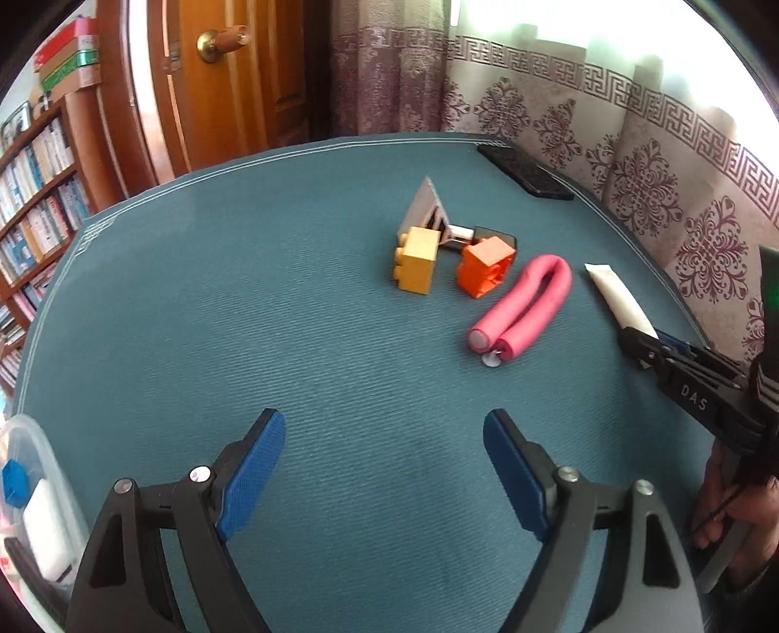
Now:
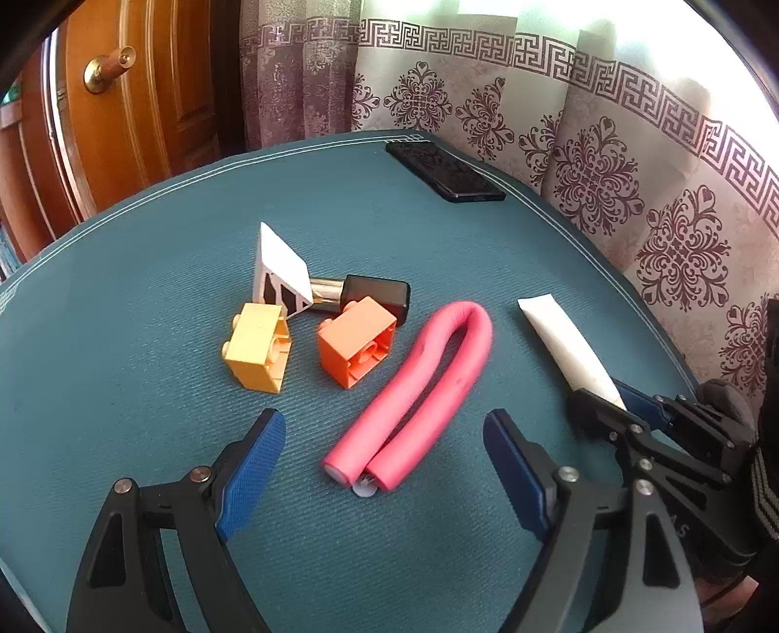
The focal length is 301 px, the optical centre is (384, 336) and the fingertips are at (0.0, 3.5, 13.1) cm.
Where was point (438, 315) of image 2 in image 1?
[536, 259]
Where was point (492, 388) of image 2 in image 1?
[570, 316]
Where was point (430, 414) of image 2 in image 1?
[536, 315]
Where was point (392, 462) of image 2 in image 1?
[515, 338]
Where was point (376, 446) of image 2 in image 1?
[505, 325]
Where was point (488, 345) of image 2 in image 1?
[569, 284]
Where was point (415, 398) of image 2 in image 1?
[526, 303]
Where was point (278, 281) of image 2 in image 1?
[440, 213]
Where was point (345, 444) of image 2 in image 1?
[485, 320]
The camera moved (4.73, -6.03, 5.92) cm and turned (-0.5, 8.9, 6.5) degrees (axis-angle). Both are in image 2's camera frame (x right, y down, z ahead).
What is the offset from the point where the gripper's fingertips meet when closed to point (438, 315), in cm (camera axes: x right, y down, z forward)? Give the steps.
In image 1: (536, 259)
Lens distortion: too large to triangulate
Estimated depth ≈ 16.3 cm
Right of the camera = (x - centre x) · depth / focal length = (438 - 384) · 16.3 / 301 = 2.9 cm
Down from the camera = (y - centre y) · depth / focal length = (315 - 336) · 16.3 / 301 = -1.1 cm
From the fingertips = (right, down, depth) - fingertips = (2.9, -1.1, 16.3) - (0.0, 3.5, 13.1) = (2.9, -4.6, 3.2) cm
Is that point where the fingertips would close? no
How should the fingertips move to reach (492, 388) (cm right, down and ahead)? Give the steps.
In image 1: (570, 316)
Lens distortion: too large to triangulate
Estimated depth ≈ 16.1 cm
Right of the camera ≈ 6.1 cm
Down from the camera ≈ 2.9 cm
From the fingertips = (right, down, depth) - fingertips = (6.1, 2.9, 16.1) - (0.0, 3.5, 13.1) = (6.1, -0.6, 3.0) cm
Is that point where the fingertips would close? no
